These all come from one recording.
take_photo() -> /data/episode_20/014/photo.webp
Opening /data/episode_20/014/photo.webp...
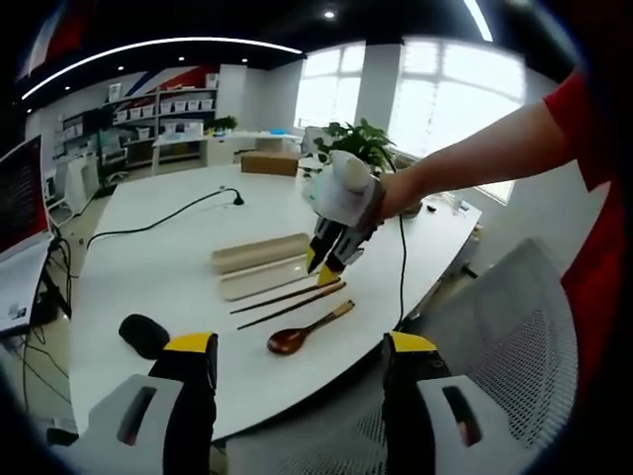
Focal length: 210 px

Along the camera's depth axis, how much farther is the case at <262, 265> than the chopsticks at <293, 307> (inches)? 3.4 inches
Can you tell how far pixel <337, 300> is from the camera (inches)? 15.2 inches
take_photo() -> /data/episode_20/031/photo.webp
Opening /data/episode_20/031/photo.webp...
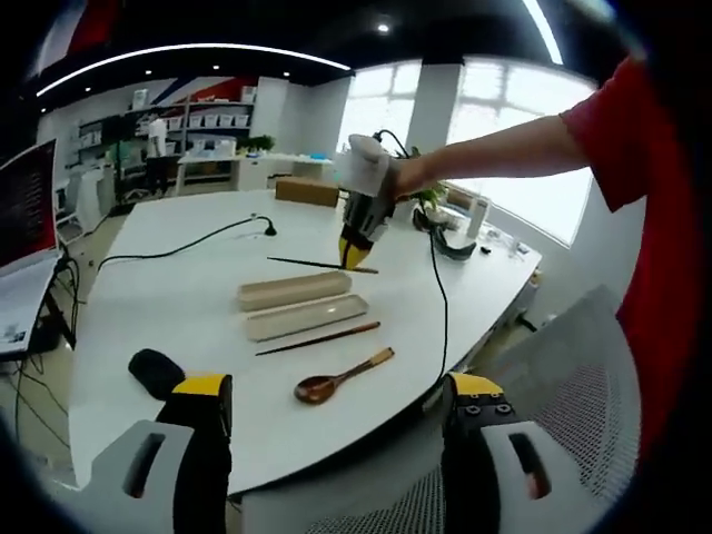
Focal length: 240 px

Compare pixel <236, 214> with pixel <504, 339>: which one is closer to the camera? pixel <236, 214>
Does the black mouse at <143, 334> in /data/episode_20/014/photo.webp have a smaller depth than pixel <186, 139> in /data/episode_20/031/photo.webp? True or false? true
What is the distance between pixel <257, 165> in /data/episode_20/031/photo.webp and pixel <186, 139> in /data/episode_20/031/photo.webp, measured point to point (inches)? 136.4 inches
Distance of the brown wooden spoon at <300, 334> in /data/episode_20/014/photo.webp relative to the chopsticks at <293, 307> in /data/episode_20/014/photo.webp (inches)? 2.7 inches
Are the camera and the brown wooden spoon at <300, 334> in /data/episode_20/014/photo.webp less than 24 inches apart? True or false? true
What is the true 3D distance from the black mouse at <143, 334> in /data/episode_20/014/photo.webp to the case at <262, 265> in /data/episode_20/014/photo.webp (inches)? 11.2 inches
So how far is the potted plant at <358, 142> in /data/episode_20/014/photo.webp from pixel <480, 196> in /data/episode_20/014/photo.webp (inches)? 71.5 inches
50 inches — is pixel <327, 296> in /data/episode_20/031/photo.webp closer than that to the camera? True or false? true
